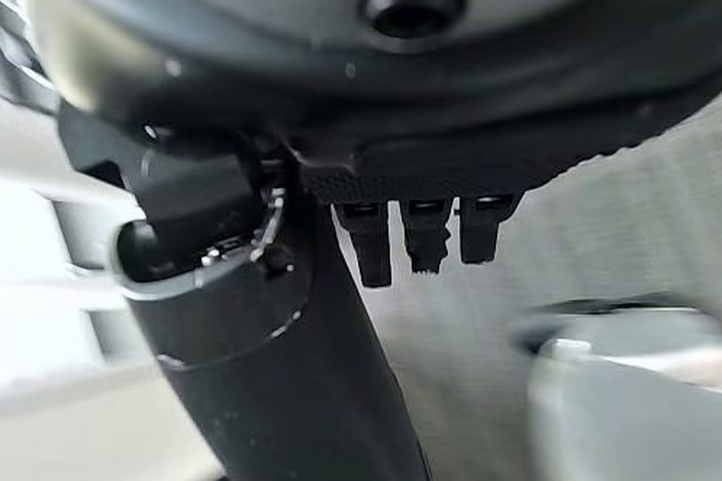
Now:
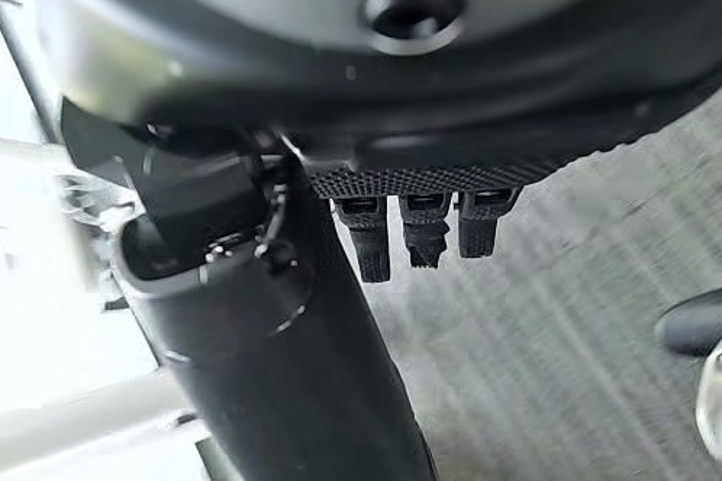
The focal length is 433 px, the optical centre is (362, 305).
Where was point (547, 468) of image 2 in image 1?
[463, 408]
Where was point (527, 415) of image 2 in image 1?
[457, 354]
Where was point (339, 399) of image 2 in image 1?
on the gripper
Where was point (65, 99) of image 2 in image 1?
on the gripper
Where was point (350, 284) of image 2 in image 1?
on the gripper
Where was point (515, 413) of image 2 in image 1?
[447, 351]
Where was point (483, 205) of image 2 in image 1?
on the gripper
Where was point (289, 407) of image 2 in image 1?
on the gripper
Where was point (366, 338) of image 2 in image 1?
on the gripper
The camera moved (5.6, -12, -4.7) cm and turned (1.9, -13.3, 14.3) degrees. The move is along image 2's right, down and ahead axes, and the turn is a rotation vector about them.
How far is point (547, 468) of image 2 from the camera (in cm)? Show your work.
Same point in image 1: (463, 408)
Lens distortion: small
Without the rotation = (463, 408) rotated by (-1.9, 13.3, -14.3) degrees = (605, 389)
Disparity in y = 389 − 468 = -79 px
Pixels from centre = 389 − 305 = 84 px
Depth = (focal length × move down − pixels from centre × move ahead) ÷ disparity = (433 × (-12) − 84 × (-4.7)) ÷ (-79) = (-5196 − (-394.8)) ÷ (-79) = -4801.2 ÷ (-79) = 60.8 cm
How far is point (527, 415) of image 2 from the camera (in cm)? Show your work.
Same point in image 1: (457, 354)
Lens distortion: small
Without the rotation = (457, 354) rotated by (-1.9, 13.3, -14.3) degrees = (582, 333)
Disparity in y = 333 − 415 = -82 px
Pixels from centre = 333 − 305 = 28 px
Depth = (focal length × move down − pixels from centre × move ahead) ÷ disparity = (433 × (-12) − 28 × (-4.7)) ÷ (-82) = (-5196 − (-131.6)) ÷ (-82) = -5064.4 ÷ (-82) = 61.8 cm
